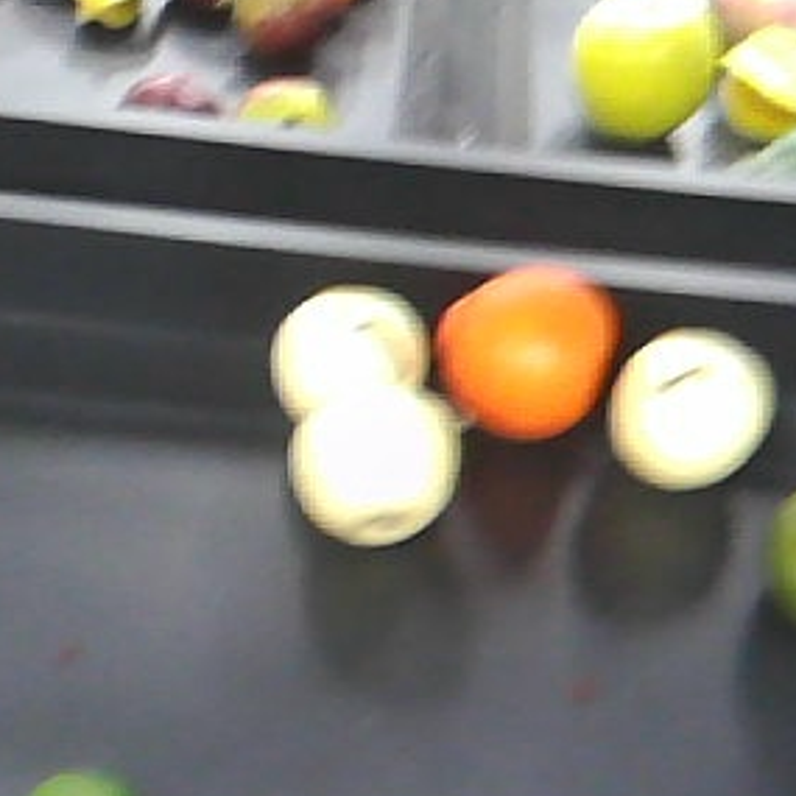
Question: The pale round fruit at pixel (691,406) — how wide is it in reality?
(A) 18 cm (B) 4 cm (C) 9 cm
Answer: C

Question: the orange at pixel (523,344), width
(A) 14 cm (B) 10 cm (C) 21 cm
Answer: B

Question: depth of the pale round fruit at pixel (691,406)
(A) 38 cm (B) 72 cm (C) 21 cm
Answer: B

